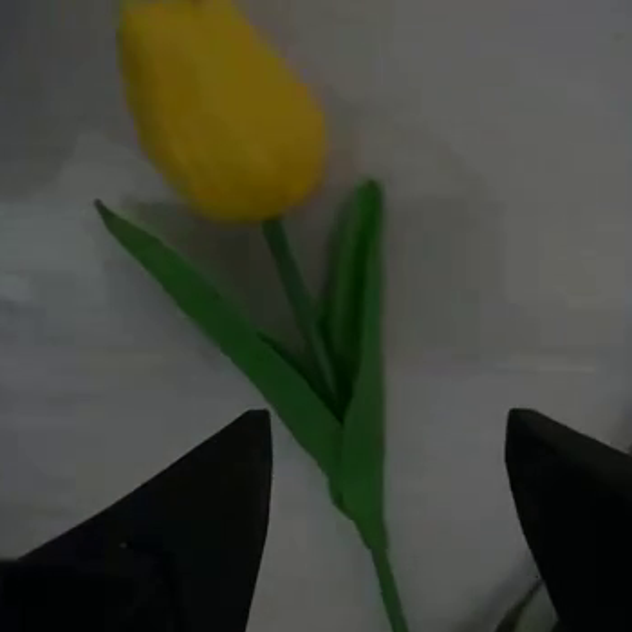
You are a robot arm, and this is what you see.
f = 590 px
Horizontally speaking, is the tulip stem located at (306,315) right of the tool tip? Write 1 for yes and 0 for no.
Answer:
0
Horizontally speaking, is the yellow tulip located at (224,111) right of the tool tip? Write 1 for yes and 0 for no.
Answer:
0
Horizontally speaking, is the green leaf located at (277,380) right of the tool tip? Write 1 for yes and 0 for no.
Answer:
0
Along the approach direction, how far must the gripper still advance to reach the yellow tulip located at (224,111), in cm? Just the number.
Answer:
1.8
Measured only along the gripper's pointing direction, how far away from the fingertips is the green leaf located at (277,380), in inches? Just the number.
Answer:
1.9
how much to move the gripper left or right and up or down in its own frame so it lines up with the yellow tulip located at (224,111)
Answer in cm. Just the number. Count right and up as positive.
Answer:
-3.1, 5.7
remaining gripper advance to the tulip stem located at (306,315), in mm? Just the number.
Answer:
50
